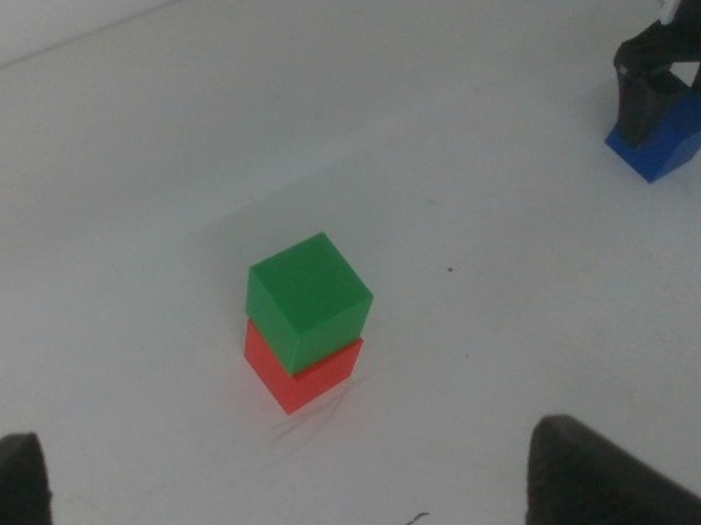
Input: In image pixel coordinates, with x growing rightward, does the deep-blue cube at (677, 138) have a larger x value than the green cube at (310, 299)? Return JSON.
Output: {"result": "yes"}
Input: Measuring x from the photo's centre, increasing to the right, is the deep-blue cube at (677, 138)'s horizontal error negative or positive? Return JSON.
Output: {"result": "positive"}
